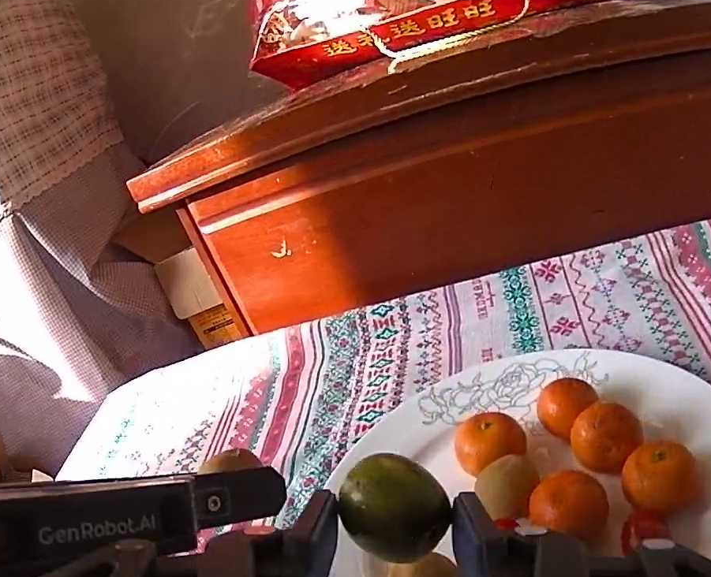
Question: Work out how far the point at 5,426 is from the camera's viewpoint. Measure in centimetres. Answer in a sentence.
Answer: The estimated depth of the point at 5,426 from the camera is 61.5 cm.

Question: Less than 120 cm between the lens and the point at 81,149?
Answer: Yes.

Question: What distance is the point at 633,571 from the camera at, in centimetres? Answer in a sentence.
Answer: In this image, the depth of the point at 633,571 is roughly 7.6 cm.

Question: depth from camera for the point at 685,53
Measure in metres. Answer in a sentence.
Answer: Along the camera's viewing axis, the point at 685,53 is 0.311 m out.

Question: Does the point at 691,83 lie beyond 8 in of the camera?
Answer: Yes.

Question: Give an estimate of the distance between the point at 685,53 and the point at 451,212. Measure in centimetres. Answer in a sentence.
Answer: A straight line from the point at 685,53 to the point at 451,212 would be 19.6 cm long.

